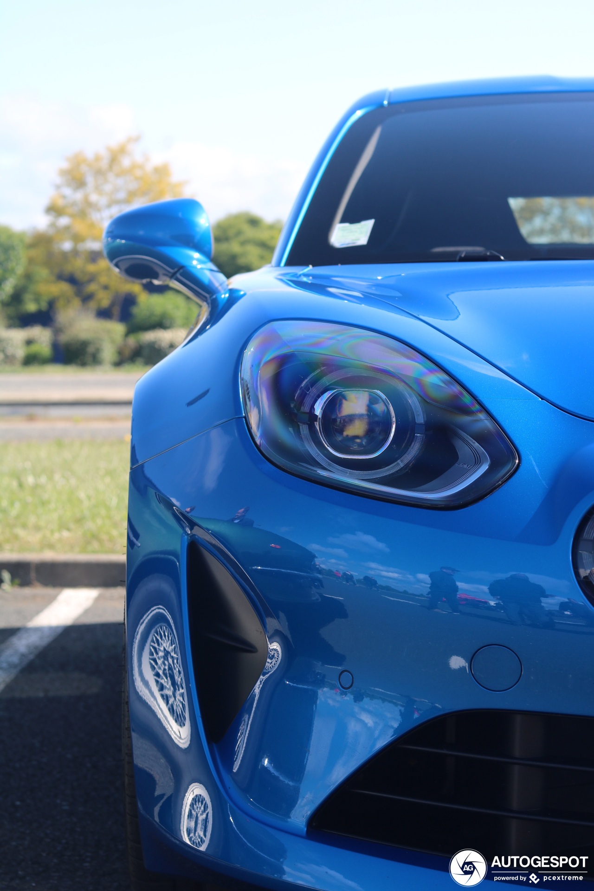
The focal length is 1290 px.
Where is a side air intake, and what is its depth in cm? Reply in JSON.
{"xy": [222, 642], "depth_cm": 164.5}
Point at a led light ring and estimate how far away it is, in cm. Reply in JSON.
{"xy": [347, 470], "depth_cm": 165.7}
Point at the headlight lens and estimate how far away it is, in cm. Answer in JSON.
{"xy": [370, 417], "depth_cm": 170.0}
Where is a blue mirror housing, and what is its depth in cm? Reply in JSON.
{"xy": [165, 248], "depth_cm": 233.6}
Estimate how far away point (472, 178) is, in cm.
262.1
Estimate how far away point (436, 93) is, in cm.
287.1
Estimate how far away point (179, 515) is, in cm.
169.2
